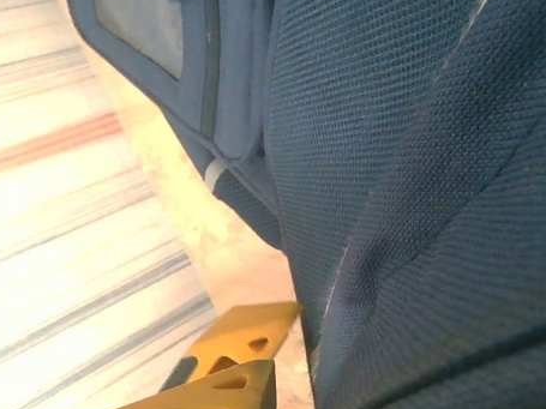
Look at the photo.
| which farther pixel (238, 385) vs pixel (169, 137) | Pixel (169, 137) |
| depth at pixel (485, 94) | 9.9 centimetres |
| pixel (54, 367) z distance from camera | 63.0 centimetres |
| measured distance pixel (485, 94) to pixel (163, 348) | 66.6 centimetres |
| depth reading for pixel (163, 348) | 69.0 centimetres |
